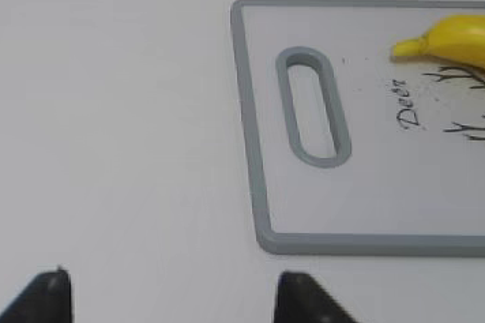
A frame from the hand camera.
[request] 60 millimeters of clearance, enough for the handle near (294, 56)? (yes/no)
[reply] yes
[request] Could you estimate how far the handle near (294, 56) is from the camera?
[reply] 49.3 centimeters
